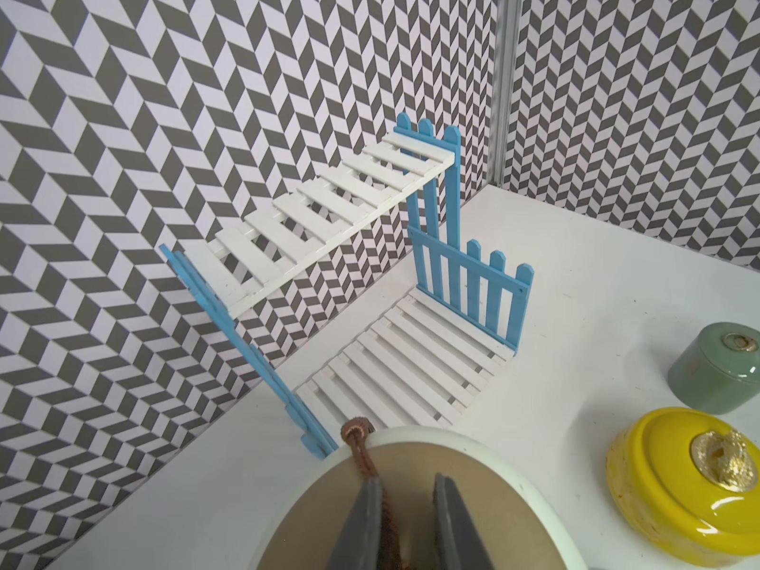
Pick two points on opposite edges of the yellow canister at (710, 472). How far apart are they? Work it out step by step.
Physical size ~ 13.0 cm
Opposite edges: (655, 544), (741, 434)
Size in the image = sqrt((741 - 655)**2 + (544 - 434)**2) = 140 px
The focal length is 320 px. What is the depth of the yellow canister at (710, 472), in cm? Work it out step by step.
Depth = focal length * physical size / size in the image = 320 * 13.0 / 140 = 29.7 cm
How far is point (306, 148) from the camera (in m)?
0.449
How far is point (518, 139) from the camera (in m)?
0.764
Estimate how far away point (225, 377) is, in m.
0.501
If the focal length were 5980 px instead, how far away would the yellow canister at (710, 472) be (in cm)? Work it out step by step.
Depth = focal length * physical size / size in the image = 5980 * 13.0 / 140 = 555.3 cm
